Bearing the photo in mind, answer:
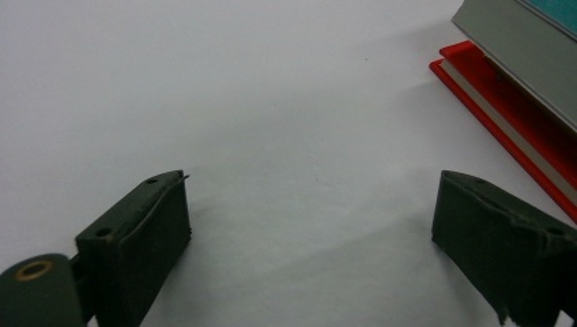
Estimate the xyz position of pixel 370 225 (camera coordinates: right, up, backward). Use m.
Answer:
(0.029, -0.021, -0.103)

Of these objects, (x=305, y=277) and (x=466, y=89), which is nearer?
(x=305, y=277)

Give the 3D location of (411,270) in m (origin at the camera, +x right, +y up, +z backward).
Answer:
(0.040, -0.035, -0.096)

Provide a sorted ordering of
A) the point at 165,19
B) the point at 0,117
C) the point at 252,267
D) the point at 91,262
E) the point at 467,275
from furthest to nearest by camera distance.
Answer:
the point at 165,19
the point at 0,117
the point at 252,267
the point at 467,275
the point at 91,262

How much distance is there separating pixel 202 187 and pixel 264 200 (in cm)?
2.4

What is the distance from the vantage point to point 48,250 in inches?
3.78

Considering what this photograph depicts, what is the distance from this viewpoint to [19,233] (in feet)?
0.321

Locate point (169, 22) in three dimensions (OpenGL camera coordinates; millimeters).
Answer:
(-62, 74, -153)

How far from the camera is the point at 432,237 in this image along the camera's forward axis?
0.100 metres

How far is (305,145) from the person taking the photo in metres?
0.118

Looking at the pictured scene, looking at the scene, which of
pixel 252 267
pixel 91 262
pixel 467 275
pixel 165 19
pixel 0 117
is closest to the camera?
pixel 91 262

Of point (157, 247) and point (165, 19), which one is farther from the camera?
point (165, 19)

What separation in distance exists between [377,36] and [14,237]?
0.172 meters

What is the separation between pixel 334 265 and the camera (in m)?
0.096

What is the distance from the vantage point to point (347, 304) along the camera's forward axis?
0.090 meters

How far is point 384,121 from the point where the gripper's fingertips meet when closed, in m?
0.041

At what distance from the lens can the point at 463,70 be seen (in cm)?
12.6

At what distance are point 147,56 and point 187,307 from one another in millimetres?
114

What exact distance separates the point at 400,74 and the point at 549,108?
5.9 cm

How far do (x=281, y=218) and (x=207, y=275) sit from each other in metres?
0.030

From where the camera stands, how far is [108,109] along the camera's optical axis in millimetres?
125

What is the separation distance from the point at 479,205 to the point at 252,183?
0.071 metres

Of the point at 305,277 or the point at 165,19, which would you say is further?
the point at 165,19

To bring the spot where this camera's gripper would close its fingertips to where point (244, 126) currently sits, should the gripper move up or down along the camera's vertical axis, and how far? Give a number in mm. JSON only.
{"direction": "up", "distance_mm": 23}

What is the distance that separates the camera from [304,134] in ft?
0.396

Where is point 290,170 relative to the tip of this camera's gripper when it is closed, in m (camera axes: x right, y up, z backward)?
(-0.009, 0.005, 0.001)

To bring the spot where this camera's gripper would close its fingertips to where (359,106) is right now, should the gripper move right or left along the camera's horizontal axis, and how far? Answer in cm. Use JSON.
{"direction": "right", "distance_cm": 2.1}
